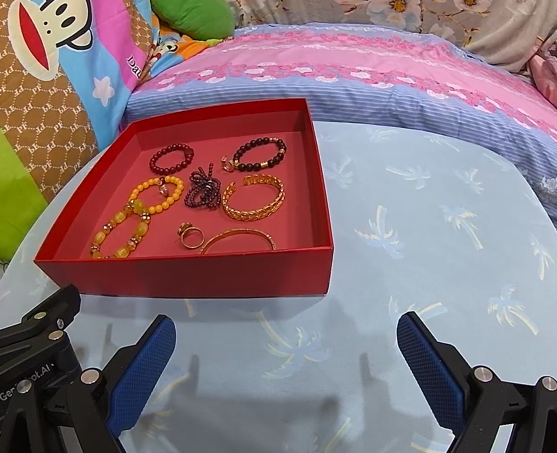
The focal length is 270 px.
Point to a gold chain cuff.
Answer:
(256, 199)

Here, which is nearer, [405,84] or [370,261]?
[370,261]

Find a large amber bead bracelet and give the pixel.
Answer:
[120,230]

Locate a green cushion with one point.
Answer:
[192,9]

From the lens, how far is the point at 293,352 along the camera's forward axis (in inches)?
6.17

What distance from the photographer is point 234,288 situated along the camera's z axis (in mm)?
175

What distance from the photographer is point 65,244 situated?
205mm

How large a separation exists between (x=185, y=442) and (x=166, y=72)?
694 millimetres

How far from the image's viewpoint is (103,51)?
36.9cm

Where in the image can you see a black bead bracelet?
(260, 154)

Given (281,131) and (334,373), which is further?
(281,131)

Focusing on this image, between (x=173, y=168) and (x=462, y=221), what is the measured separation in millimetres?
313

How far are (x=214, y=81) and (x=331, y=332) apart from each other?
17.74 inches

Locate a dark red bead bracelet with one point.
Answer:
[172, 159]

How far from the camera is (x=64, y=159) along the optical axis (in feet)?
1.048

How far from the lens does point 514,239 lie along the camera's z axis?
0.643 feet

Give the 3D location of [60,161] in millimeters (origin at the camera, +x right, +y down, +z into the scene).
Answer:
(-332, -105, 314)

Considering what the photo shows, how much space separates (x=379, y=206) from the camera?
9.37 inches

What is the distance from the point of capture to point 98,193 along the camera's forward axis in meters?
0.260

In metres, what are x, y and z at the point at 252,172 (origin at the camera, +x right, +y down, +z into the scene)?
(-0.028, -0.057, 0.289)

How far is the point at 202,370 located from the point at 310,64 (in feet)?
1.782

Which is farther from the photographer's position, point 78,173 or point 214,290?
point 78,173

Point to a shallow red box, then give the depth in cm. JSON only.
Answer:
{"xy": [196, 274], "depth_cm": 16.2}
